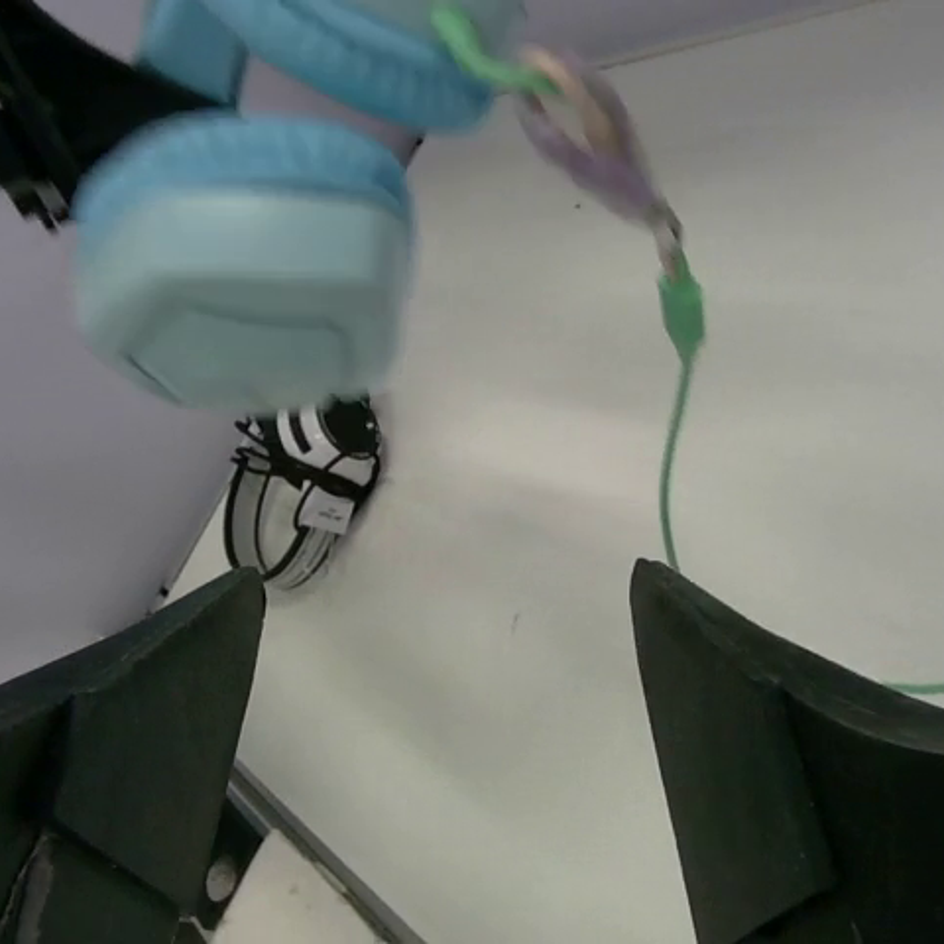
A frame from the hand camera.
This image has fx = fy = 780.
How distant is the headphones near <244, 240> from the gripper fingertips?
0.090m

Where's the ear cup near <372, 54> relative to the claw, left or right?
left

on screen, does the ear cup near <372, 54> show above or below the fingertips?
above

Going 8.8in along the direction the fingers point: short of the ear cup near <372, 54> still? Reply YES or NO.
NO

